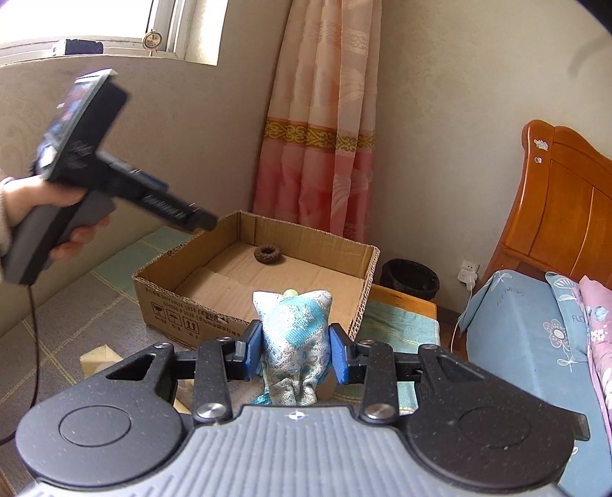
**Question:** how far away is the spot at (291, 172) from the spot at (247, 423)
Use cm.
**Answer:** about 83.0 cm

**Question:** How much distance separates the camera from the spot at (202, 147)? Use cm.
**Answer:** about 60.5 cm

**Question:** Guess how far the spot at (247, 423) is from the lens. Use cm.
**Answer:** about 5.3 cm

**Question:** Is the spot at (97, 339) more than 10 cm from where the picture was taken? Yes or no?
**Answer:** yes

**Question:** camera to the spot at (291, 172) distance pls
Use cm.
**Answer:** about 82.6 cm

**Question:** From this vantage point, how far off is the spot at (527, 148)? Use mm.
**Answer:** about 736 mm

